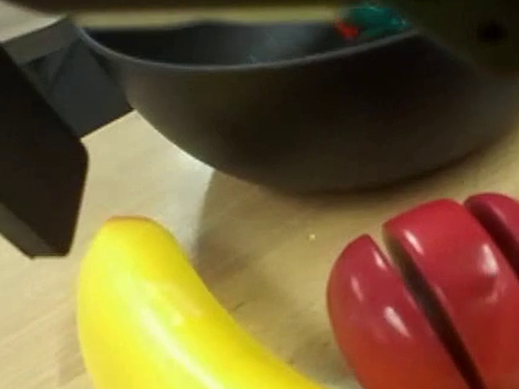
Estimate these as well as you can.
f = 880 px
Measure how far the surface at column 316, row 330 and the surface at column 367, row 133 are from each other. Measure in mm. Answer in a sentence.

As the crow flies, the surface at column 316, row 330 to the surface at column 367, row 133 is 57 mm.

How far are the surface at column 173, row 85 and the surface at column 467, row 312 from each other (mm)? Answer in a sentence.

In the real scene, the surface at column 173, row 85 and the surface at column 467, row 312 are separated by 115 mm, point to point.

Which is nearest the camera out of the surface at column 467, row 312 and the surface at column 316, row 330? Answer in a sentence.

Comparing the surface at column 467, row 312 and the surface at column 316, row 330, the smaller distance from the camera belongs to the surface at column 467, row 312.

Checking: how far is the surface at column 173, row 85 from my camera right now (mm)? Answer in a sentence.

Along the camera's viewing axis, the surface at column 173, row 85 is 256 mm out.

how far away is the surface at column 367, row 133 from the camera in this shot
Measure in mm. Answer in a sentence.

The surface at column 367, row 133 has a depth from the camera of 247 mm.

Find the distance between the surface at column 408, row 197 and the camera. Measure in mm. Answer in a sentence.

The picture puts the surface at column 408, row 197 at a depth of 261 mm.

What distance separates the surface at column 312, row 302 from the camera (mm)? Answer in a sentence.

The depth of the surface at column 312, row 302 is 239 mm.

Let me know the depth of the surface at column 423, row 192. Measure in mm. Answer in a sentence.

The distance from the camera to the surface at column 423, row 192 is 261 mm.

